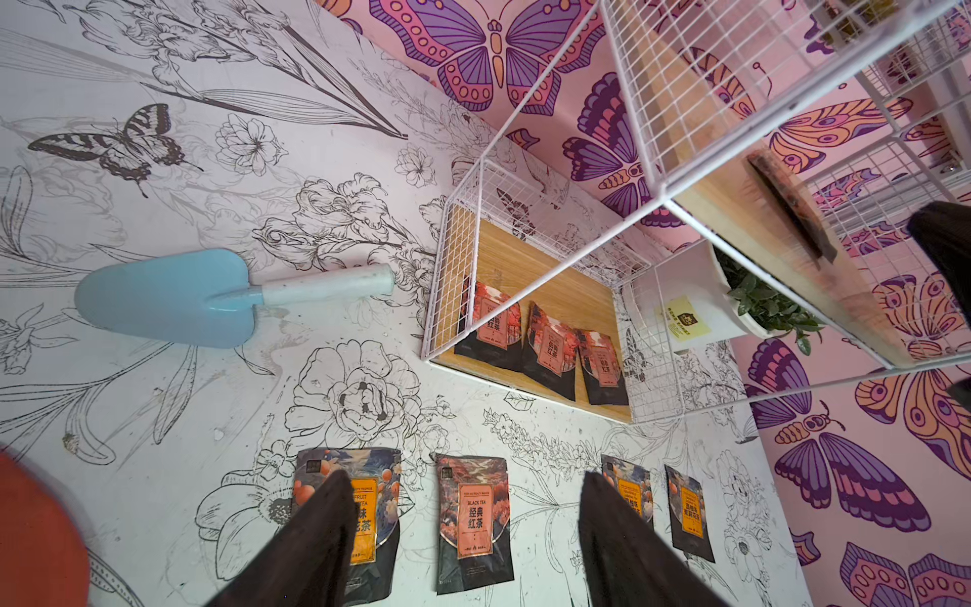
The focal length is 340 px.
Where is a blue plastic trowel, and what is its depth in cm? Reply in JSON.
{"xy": [187, 298], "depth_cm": 23.6}
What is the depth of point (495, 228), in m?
0.433
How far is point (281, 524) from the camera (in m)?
0.222
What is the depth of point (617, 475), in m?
0.393
